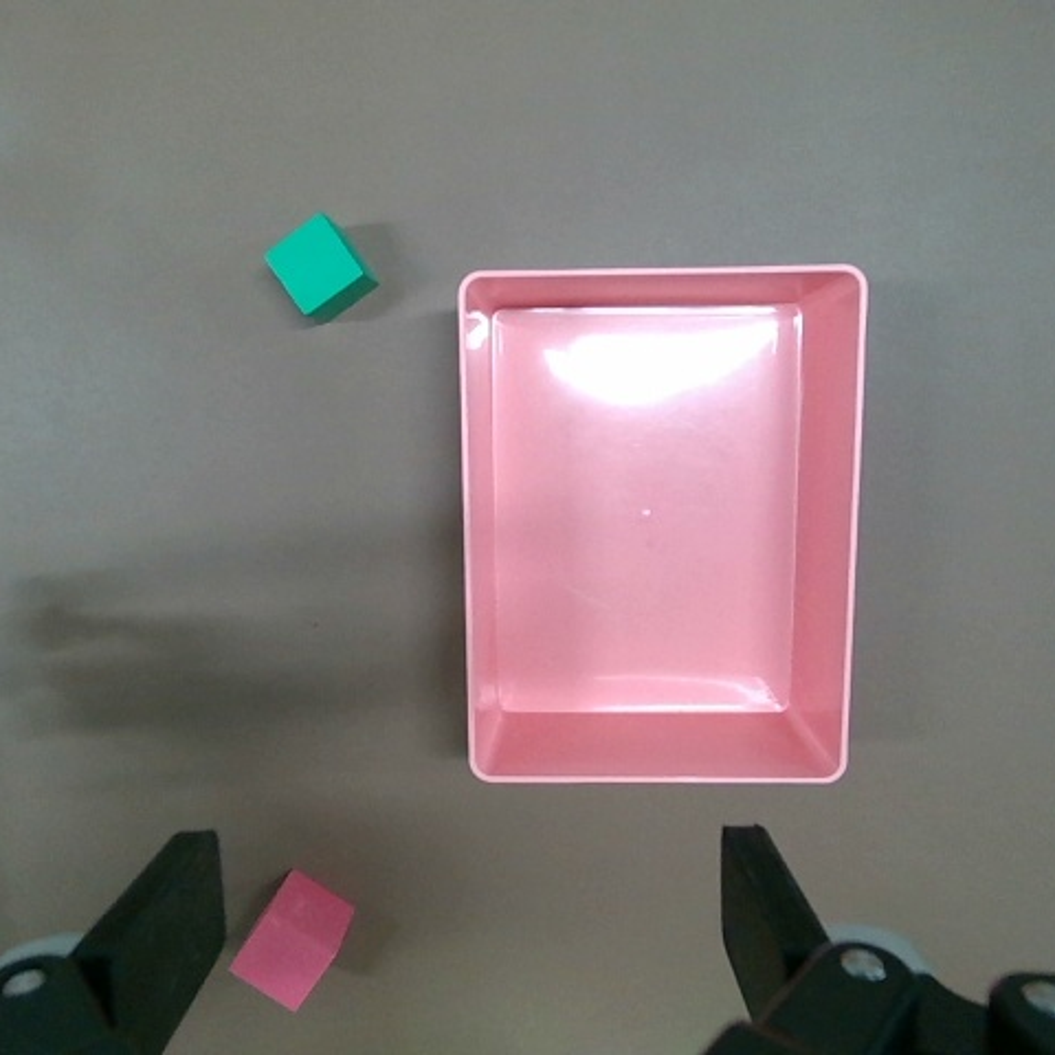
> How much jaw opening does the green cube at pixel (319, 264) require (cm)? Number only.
5.4
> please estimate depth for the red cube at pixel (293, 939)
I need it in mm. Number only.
628
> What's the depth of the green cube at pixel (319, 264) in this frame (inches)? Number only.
22.1
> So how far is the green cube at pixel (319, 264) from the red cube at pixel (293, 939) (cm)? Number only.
48.6
